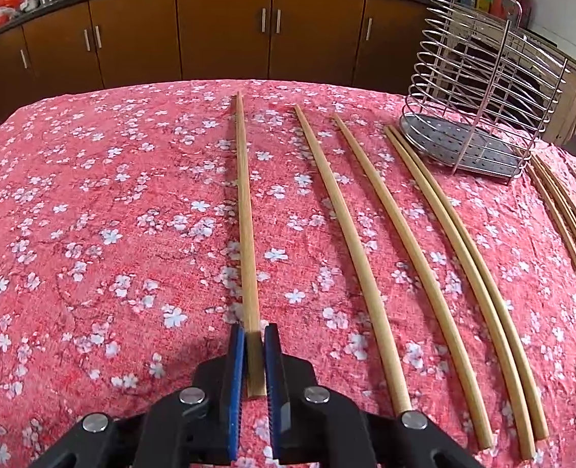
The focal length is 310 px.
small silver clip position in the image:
No small silver clip in this image
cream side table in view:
Nope
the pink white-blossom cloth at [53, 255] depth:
14.0 cm
